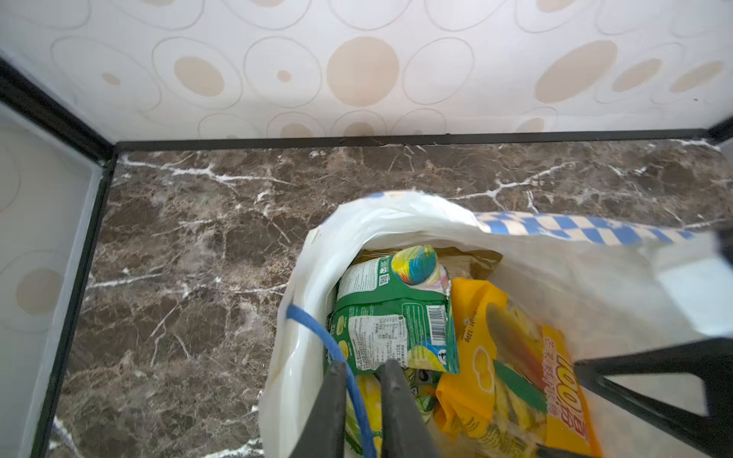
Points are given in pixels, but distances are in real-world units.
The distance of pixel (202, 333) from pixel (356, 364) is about 22 cm.
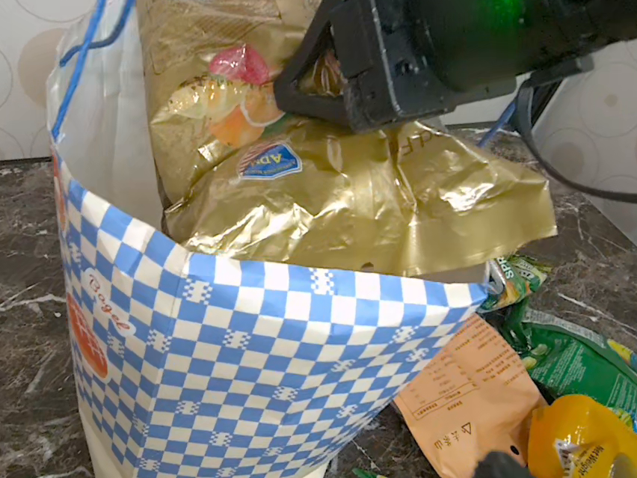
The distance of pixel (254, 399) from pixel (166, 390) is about 4 cm.
